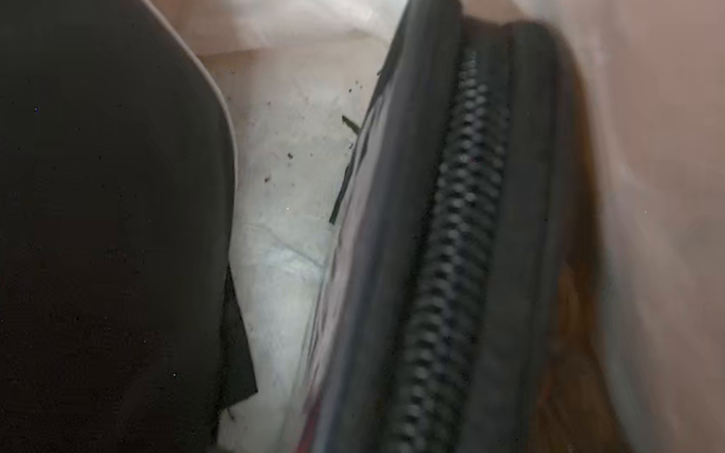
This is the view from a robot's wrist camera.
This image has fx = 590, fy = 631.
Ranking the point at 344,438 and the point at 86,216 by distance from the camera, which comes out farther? The point at 86,216
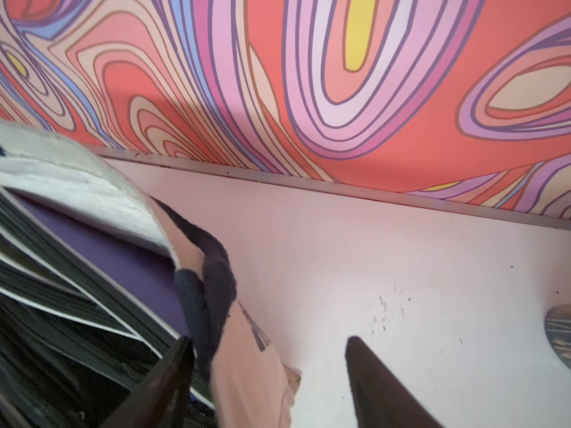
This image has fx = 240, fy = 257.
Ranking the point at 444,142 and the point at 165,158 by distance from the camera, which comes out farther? The point at 165,158
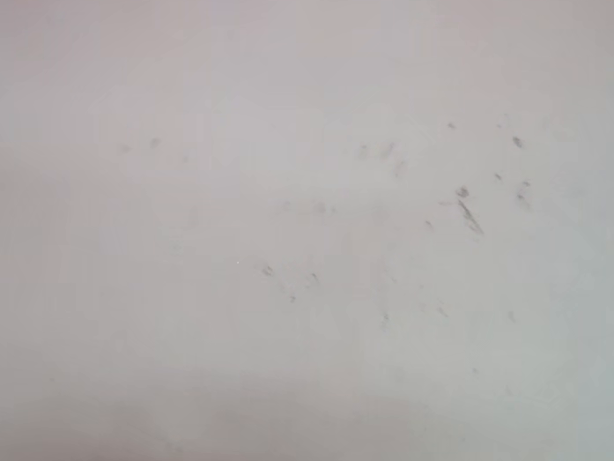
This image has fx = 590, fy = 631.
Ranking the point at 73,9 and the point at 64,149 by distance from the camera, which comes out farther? The point at 73,9
